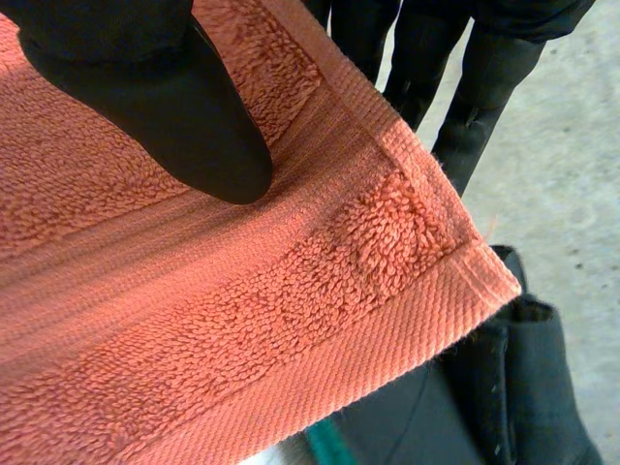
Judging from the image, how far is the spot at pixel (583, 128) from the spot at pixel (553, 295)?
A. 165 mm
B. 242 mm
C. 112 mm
B

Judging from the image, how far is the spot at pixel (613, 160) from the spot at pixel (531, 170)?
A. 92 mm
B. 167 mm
A

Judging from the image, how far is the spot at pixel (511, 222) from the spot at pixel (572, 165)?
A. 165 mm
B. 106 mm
B

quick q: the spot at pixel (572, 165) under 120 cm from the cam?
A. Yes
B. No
A

